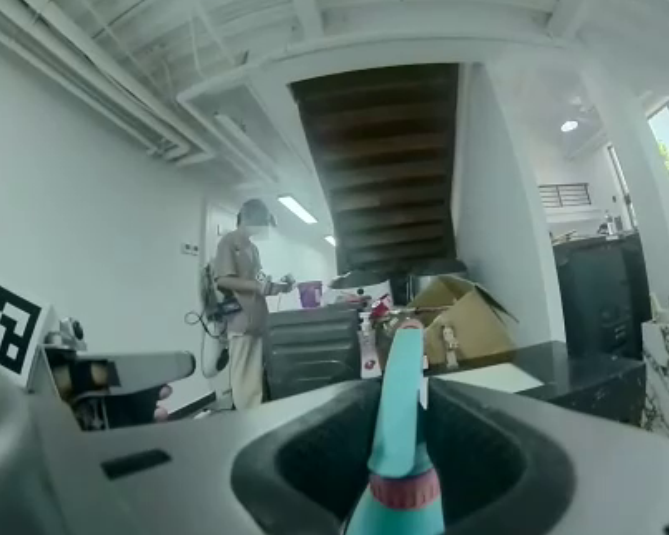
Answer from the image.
please estimate depth for the spot at (x=341, y=157)
Report lengths in feet.

~6.8 ft

Give the depth of the spot at (x=278, y=343) relative to the camera. Report lengths in feet.

~4.1 ft

Which one's further back, the spot at (x=205, y=188) or the spot at (x=515, y=344)?

the spot at (x=205, y=188)

i need the depth for the spot at (x=219, y=251)
Report lengths in feet.

~5.2 ft

